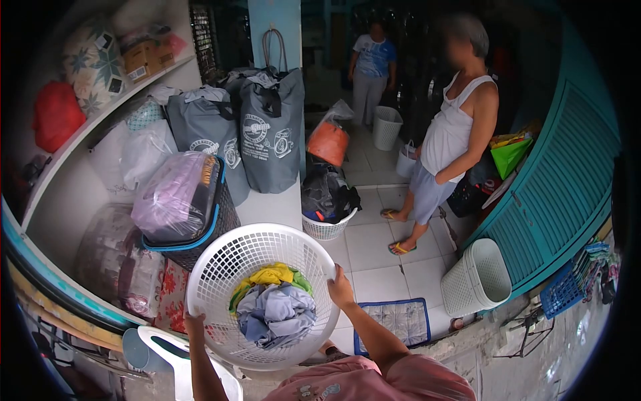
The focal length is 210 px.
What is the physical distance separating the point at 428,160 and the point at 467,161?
0.715 ft

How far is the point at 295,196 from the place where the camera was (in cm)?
117.1

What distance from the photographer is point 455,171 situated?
29.51 inches

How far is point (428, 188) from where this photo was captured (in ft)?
2.94

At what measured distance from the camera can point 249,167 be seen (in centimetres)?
103.3

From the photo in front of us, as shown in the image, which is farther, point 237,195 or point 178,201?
point 237,195

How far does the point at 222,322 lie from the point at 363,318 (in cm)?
48.0

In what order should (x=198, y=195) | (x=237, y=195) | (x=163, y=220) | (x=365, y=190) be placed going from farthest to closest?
(x=365, y=190)
(x=237, y=195)
(x=198, y=195)
(x=163, y=220)

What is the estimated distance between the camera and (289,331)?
0.59 metres

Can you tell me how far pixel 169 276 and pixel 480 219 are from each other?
201.4cm

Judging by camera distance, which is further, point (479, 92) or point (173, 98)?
point (173, 98)

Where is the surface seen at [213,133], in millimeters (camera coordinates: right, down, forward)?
(-444, -302, 784)

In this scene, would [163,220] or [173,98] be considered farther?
[173,98]

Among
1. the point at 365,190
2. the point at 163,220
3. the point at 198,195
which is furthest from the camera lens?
the point at 365,190

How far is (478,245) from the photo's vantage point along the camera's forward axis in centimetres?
103.5

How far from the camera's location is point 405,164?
5.810 feet

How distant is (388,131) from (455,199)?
37.59 inches

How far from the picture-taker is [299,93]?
0.90m

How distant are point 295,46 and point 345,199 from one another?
1.01 m

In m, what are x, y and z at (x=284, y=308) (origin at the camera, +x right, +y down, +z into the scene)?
(-0.104, 0.370, 0.638)

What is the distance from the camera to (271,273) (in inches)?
27.98

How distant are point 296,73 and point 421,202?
91.1 cm

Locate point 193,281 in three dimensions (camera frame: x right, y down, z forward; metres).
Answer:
(-0.367, 0.241, 0.509)
